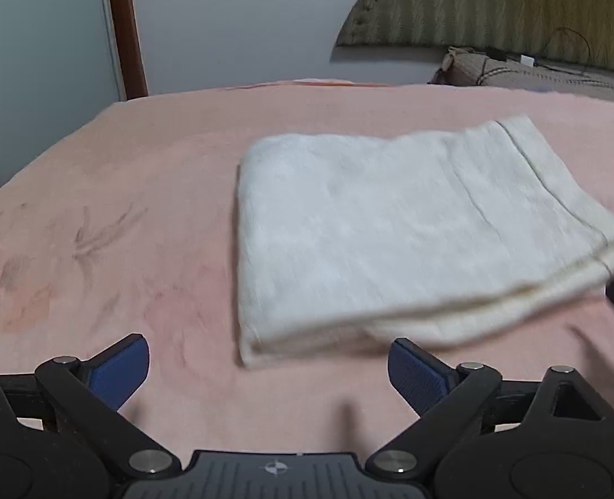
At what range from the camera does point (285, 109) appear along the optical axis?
1.816 feet

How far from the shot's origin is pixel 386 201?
0.30 metres

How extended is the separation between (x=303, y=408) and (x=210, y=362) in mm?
57

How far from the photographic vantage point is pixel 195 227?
31.4 centimetres

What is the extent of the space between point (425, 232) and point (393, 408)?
12.4 cm

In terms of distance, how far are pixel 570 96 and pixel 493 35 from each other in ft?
2.48

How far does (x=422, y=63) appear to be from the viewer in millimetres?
1365

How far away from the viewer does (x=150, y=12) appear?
130.7 centimetres

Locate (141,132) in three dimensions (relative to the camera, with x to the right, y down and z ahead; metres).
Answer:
(-0.214, -0.152, 0.495)

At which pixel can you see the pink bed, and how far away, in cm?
(112, 214), 32.9 cm

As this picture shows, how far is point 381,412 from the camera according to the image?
189mm

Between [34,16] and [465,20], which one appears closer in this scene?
[34,16]

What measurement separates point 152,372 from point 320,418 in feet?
0.30

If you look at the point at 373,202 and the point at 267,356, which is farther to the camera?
the point at 373,202

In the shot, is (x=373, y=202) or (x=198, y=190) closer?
(x=373, y=202)

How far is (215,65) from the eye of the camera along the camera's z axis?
1428mm

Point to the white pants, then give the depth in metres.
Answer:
(391,226), 0.276 metres

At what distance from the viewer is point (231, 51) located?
55.04 inches

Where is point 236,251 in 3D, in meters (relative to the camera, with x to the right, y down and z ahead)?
(-0.049, 0.001, 0.289)
